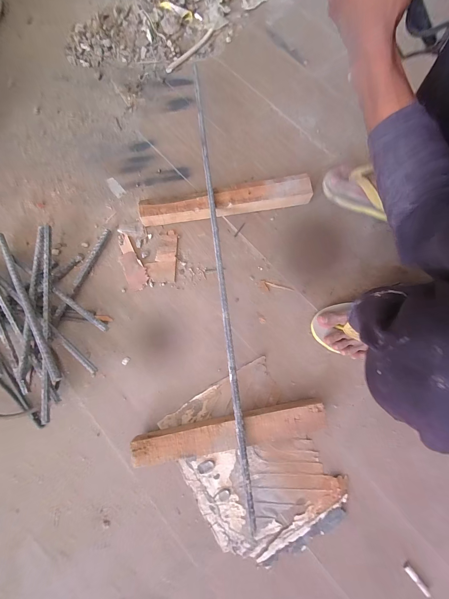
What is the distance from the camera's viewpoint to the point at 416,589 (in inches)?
15.12

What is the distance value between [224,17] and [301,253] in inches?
28.47

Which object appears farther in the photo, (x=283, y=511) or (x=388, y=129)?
(x=283, y=511)

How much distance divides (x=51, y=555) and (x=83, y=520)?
6.8cm

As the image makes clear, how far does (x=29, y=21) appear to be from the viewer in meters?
0.696

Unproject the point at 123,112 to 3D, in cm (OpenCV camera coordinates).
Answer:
(-25.2, -46.6, 61.6)

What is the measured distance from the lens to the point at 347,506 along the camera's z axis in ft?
1.355

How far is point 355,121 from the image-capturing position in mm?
583

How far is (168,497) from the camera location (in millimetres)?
424

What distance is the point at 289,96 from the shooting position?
636 mm

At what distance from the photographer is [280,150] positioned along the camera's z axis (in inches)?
23.40

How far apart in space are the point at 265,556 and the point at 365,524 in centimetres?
17.4

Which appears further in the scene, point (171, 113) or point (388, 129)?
point (171, 113)

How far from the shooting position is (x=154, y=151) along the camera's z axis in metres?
0.591

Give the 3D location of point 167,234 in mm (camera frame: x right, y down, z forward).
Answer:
(-124, -141, 535)

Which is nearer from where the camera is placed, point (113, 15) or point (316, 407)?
point (316, 407)

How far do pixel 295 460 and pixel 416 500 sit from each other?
0.666ft

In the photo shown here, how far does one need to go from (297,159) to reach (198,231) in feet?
0.982

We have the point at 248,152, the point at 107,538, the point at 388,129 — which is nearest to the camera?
the point at 388,129

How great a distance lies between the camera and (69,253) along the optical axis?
1.733ft

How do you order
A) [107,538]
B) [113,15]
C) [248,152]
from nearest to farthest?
[107,538], [248,152], [113,15]

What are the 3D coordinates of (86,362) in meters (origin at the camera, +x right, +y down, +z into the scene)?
(-0.248, 0.114, 0.447)

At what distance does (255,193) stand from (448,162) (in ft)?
1.076
